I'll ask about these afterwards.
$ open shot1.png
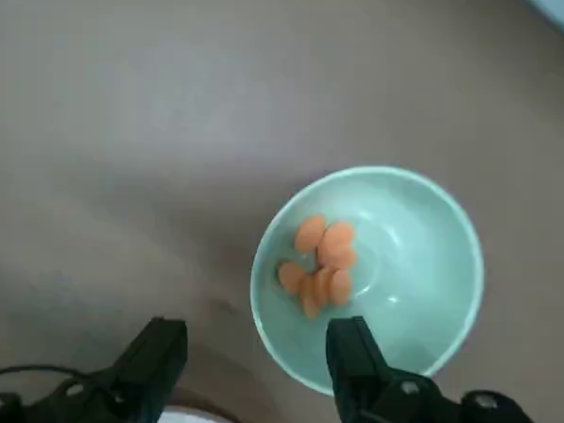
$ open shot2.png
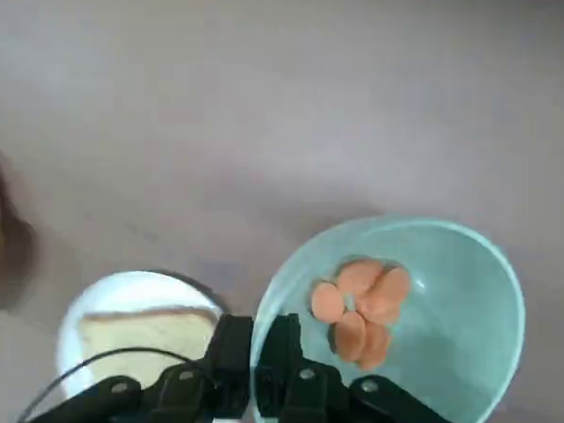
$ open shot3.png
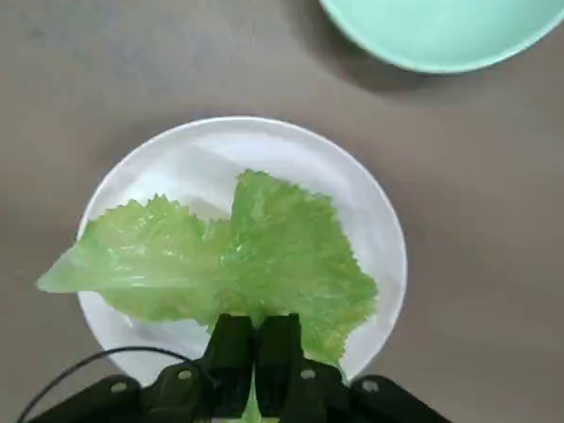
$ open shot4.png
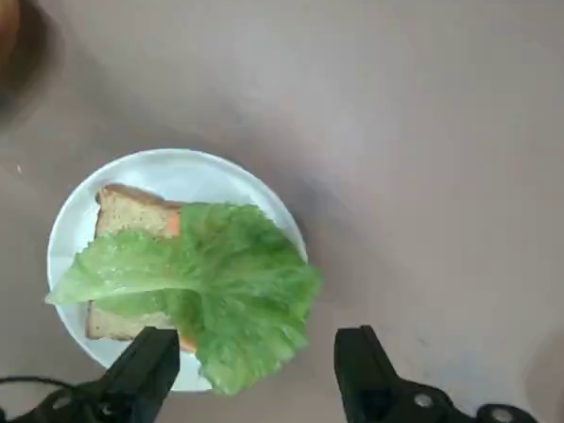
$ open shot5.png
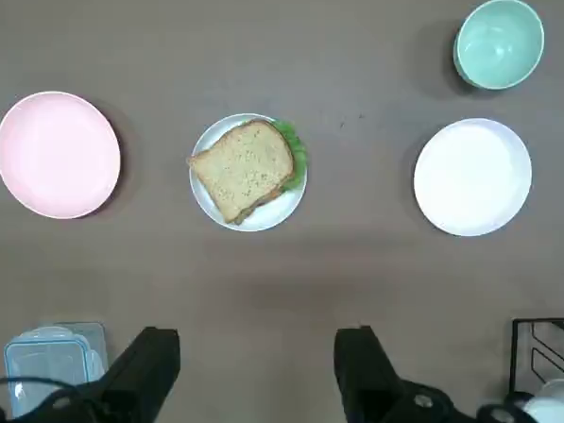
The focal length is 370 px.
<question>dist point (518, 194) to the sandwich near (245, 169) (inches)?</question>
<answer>Just about 17 inches.</answer>
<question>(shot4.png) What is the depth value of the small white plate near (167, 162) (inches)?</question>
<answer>Looks like 10 inches.</answer>
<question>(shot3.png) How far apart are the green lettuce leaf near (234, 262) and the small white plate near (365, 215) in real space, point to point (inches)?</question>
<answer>Looks like 4 inches.</answer>
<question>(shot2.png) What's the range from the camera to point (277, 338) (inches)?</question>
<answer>The camera is 5 inches from point (277, 338).</answer>
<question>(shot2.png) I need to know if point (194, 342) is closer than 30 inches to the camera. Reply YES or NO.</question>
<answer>YES</answer>
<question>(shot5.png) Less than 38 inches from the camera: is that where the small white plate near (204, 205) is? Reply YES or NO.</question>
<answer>YES</answer>
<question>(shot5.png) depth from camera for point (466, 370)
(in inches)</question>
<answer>Maybe 25 inches.</answer>
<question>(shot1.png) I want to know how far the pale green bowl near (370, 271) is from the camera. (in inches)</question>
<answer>It's about 9 inches away.</answer>
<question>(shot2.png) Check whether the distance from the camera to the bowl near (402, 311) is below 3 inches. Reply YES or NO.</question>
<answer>NO</answer>
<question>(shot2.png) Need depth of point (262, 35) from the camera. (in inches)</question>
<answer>Maybe 12 inches.</answer>
